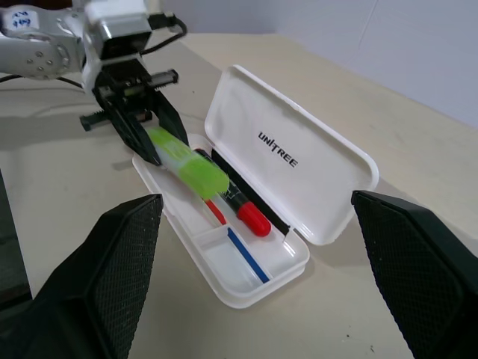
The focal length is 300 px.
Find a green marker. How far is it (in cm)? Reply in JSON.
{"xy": [202, 176], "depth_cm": 26.3}
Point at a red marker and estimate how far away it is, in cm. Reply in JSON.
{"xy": [246, 211], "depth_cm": 29.7}
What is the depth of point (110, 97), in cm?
27.6
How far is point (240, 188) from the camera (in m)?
0.324
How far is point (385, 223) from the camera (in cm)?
8.1
